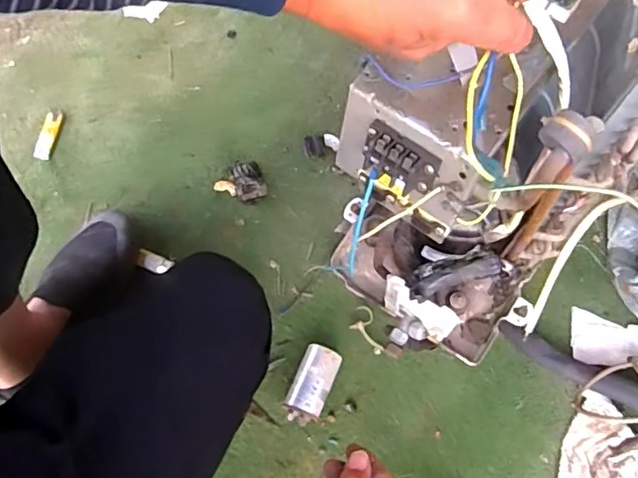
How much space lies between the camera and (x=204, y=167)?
0.88 m

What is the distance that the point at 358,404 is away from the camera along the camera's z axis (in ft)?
2.55

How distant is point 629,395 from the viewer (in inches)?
28.56

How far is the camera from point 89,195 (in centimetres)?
87.4

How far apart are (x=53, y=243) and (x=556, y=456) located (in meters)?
0.78

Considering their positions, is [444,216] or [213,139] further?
[213,139]

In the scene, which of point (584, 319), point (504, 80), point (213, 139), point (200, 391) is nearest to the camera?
point (504, 80)

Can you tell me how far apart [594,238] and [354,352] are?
0.41m

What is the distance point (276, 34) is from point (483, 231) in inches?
24.17

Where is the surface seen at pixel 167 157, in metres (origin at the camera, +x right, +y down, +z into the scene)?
(-0.237, -0.129, 0.895)

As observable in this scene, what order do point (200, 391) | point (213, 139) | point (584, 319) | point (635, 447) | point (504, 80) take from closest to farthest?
point (504, 80) < point (200, 391) < point (635, 447) < point (584, 319) < point (213, 139)

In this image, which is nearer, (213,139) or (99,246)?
(99,246)

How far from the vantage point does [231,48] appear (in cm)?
98.1

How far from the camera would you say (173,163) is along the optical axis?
888 millimetres

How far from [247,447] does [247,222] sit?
1.050 ft

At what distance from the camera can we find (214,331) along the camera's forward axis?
0.57 metres

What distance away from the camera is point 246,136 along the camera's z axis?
908 millimetres

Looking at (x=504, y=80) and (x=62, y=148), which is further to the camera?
(x=62, y=148)

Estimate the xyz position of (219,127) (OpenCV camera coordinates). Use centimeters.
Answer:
(-16.0, -18.1, 91.8)

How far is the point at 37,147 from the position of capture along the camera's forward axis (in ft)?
3.00

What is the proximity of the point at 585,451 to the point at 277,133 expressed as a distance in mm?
647

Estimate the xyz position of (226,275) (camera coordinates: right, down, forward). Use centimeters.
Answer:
(-9.8, 3.9, 60.4)

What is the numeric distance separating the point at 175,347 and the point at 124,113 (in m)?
0.53
